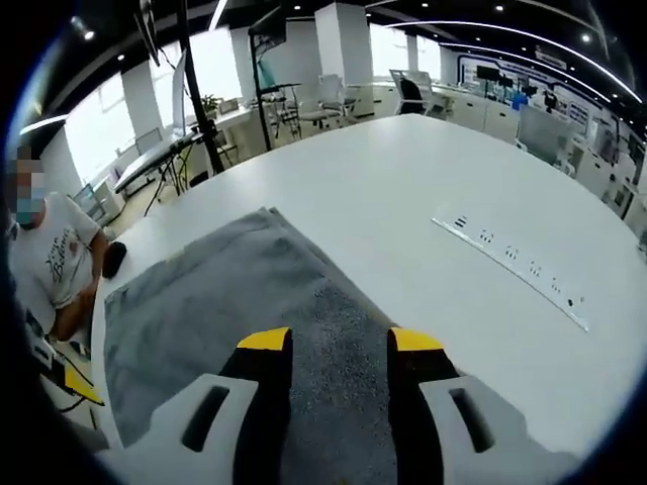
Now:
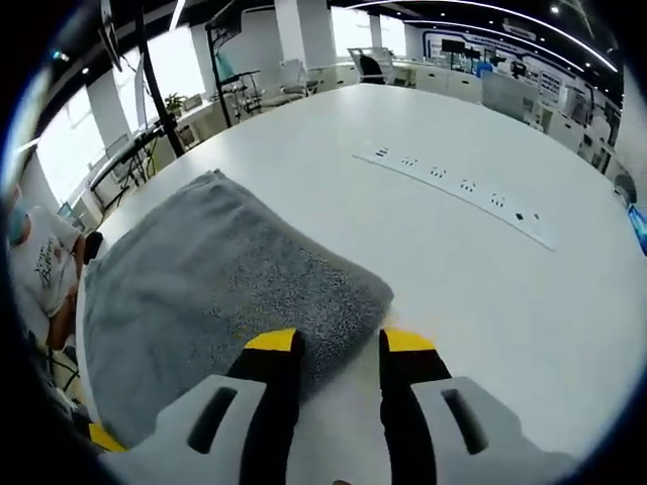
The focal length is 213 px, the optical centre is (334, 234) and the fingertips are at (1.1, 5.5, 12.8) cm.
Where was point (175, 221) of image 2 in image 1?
[223, 265]
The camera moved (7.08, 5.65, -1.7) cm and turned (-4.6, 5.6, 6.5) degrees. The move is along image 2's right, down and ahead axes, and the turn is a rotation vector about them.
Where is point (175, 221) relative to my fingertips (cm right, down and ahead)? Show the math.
Match in image 1: (223, 265)
Lens distortion: too large to triangulate
Depth by eye ~ 23.7 cm
Right of the camera ~ -22.3 cm
Down from the camera ~ -1.8 cm
From the fingertips = (right, down, depth) - fingertips = (-22.3, -1.8, 23.7) - (1.1, 5.5, 12.8) = (-23.4, -7.3, 10.9) cm
If I closed now, would that point be between the fingertips? no
